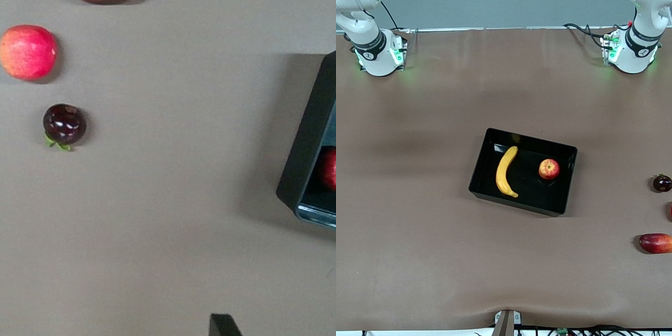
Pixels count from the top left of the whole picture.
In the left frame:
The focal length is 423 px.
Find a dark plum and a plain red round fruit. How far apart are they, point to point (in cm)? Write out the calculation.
Dark plum: pixel (64, 124), depth ≈ 58.3 cm
Plain red round fruit: pixel (26, 52), depth ≈ 55.4 cm
Offset in the image plane ≈ 10.3 cm
Depth offset = 58.3 - 55.4 = 2.9 cm
Straight-line distance = √(offset in the image plane² + depth offset²) = √(10.3² + 2.9²) = 10.7 cm
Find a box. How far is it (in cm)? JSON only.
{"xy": [313, 128], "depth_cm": 56.1}
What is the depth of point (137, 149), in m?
0.637
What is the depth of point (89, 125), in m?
0.634
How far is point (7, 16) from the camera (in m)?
0.613
